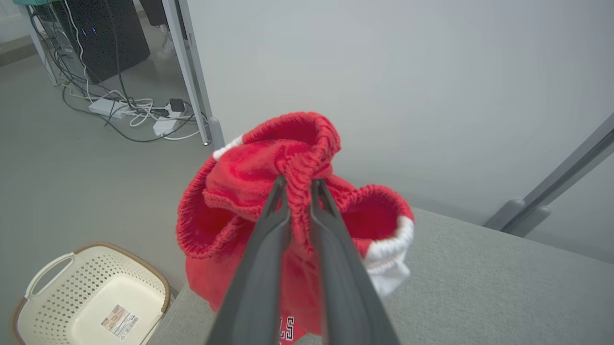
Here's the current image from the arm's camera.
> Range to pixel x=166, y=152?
1069 mm
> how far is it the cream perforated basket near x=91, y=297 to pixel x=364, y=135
895 mm
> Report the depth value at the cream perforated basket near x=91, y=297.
621 mm
